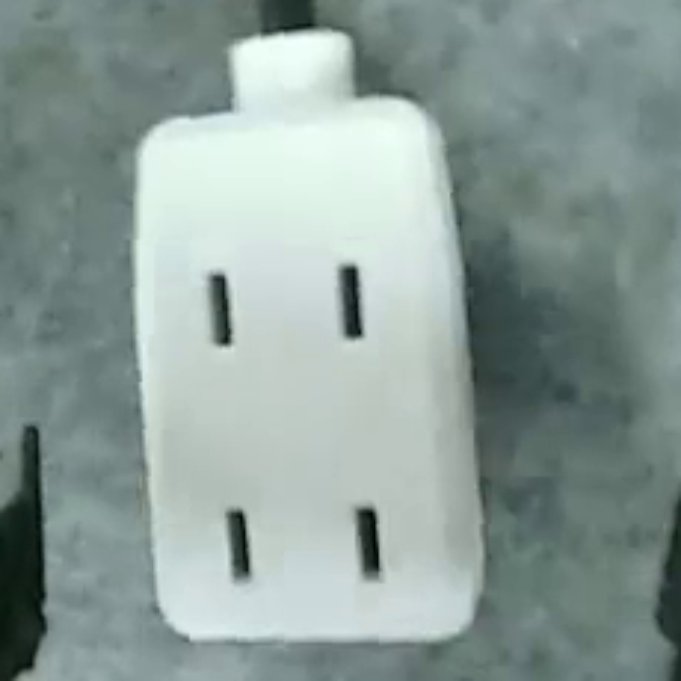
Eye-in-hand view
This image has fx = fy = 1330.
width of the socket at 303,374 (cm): 2.9
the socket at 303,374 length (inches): 2.1
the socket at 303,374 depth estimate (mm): 114
